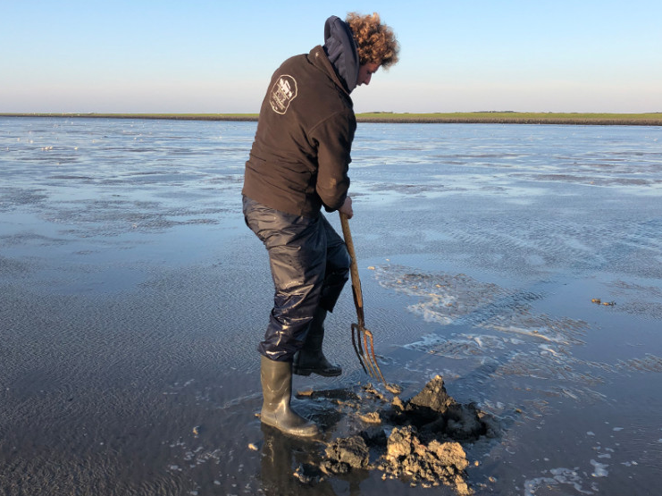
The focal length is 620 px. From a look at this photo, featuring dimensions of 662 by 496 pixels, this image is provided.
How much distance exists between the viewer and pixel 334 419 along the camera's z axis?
328 cm

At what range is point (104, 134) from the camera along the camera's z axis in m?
44.6

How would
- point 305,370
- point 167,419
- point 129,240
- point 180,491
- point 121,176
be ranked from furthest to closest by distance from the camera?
point 121,176 > point 129,240 > point 305,370 > point 167,419 > point 180,491

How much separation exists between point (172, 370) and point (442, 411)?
1.63 m

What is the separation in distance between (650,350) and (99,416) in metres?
3.56

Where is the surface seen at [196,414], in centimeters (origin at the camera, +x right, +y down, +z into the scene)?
(-70, 87, 322)

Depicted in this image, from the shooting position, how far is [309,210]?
316cm

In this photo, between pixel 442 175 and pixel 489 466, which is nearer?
pixel 489 466

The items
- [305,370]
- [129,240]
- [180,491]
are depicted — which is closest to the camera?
[180,491]

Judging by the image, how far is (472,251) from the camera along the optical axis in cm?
726

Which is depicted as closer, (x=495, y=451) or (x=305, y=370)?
(x=495, y=451)

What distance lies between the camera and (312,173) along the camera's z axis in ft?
10.2

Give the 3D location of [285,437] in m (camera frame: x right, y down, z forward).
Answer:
(-0.23, 0.93, 3.06)

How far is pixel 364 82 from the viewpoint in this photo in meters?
3.15

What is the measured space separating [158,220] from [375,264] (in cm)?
375

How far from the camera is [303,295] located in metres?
3.14

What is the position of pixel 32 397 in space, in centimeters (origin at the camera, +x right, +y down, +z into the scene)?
(-161, 80, 332)

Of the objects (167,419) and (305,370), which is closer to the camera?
(167,419)

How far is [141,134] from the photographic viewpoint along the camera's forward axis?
4616 cm

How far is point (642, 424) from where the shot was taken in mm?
3284

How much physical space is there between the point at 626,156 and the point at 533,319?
71.8 ft

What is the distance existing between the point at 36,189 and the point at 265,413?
10.4m

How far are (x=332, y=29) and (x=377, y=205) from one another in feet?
25.3
